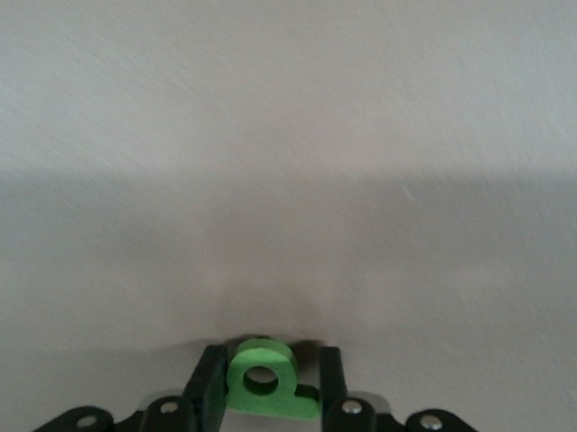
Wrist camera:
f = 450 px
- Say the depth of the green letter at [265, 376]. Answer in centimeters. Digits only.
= 16.2
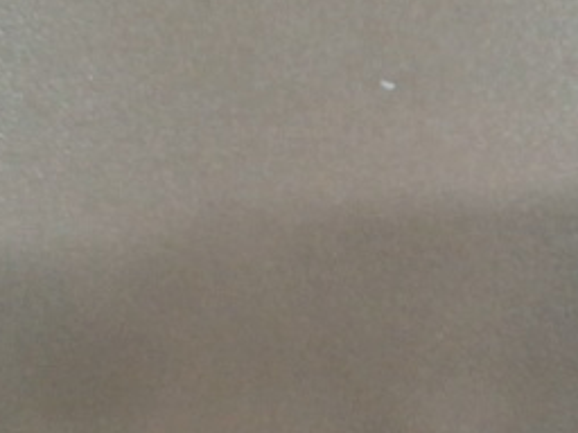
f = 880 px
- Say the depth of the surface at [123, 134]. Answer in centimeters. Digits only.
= 15.1
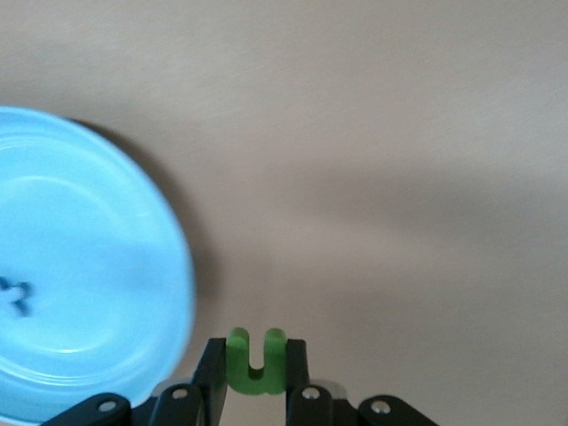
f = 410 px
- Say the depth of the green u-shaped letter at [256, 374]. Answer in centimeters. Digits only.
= 15.0
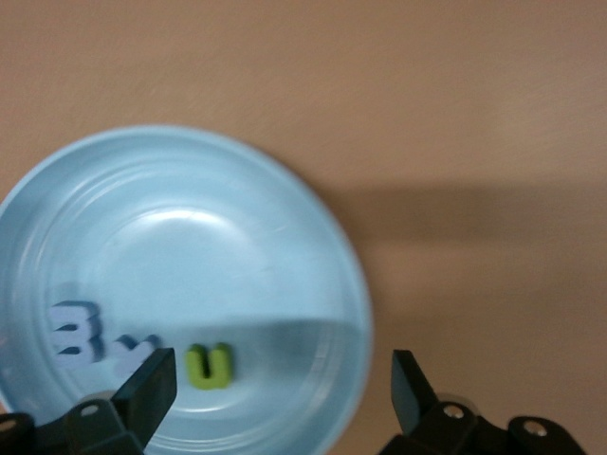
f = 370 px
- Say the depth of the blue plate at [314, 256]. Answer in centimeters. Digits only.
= 18.7
